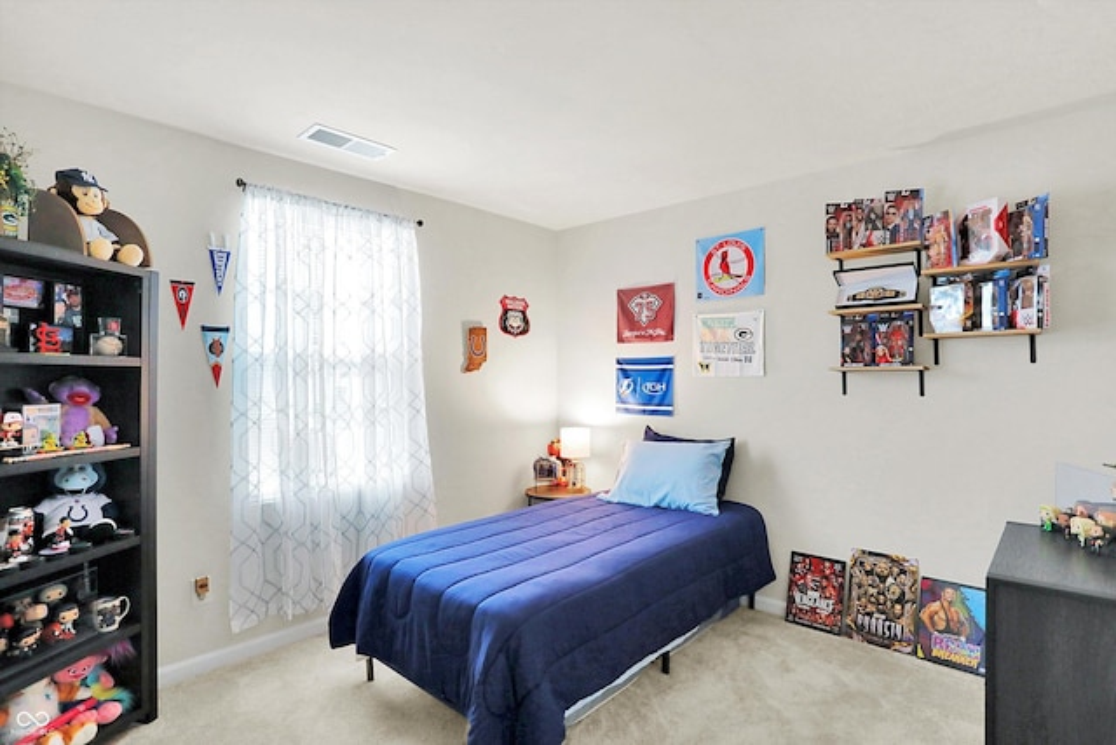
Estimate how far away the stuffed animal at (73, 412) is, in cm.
218.8
